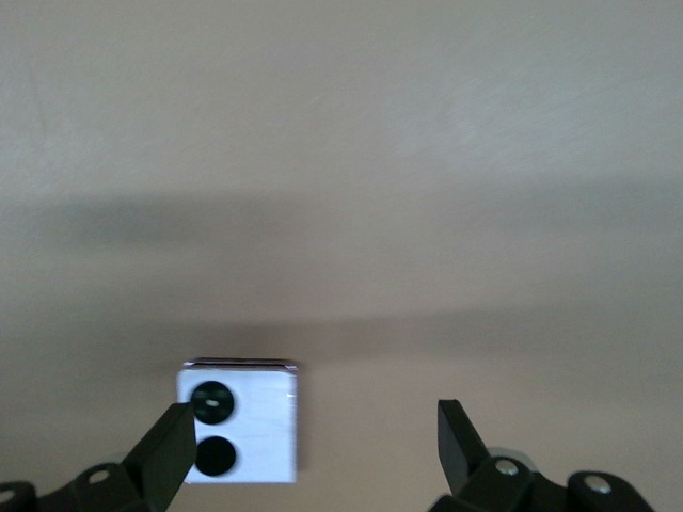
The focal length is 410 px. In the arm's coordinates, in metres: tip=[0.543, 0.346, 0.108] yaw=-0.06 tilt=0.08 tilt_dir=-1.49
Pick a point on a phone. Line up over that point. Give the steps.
Phone: at (251, 427)
Going straight down, the gripper lands at: (323, 318)
Offset right in the picture ≈ -0.047 m
Offset up in the picture ≈ -0.065 m
Picture right, in the arm's axes = (cos(yaw), sin(yaw)) = (cos(-0.06), sin(-0.06)) = (0.998, -0.060)
Picture up, in the arm's axes = (-sin(yaw), cos(yaw)) = (0.060, 0.998)
Move = offset right × picture right + offset up × picture up = -0.047 × (0.998, -0.060) + (-0.065) × (0.060, 0.998) = (-0.051, -0.062) m
New position = tip + move = (0.543, 0.346) + (-0.051, -0.062) = (0.492, 0.284) m
Distance to move = √((-0.051)² + (-0.062)²) = 0.080 m
Lined up already (within 0.02 m)? 0.080 ≥ 0.02, so no
